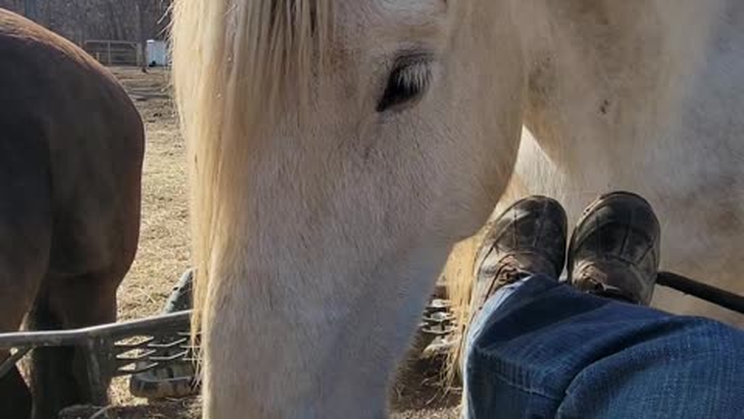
Depth reading at the leather work boot seen at column 521, row 247, in feet? Roughly is fine. 5 feet.
